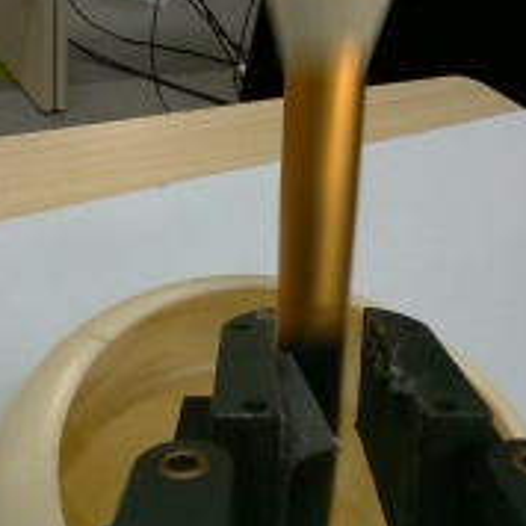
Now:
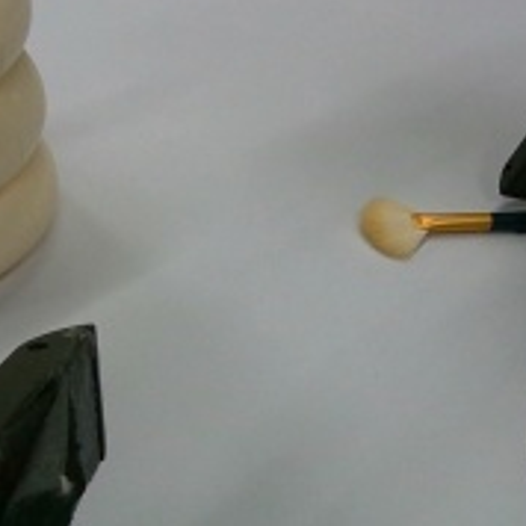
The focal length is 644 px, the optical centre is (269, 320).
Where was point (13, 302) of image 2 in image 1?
out of view
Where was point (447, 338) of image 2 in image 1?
out of view
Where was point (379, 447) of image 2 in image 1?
out of view
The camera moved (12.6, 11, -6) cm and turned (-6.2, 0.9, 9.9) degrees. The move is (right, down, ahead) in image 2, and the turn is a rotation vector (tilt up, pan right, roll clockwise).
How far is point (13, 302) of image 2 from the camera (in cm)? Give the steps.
Same point in image 1: out of view, so can't triangulate
Estimated depth: about 21.8 cm
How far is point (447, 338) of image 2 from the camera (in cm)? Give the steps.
Same point in image 1: out of view, so can't triangulate
Estimated depth: about 23.5 cm
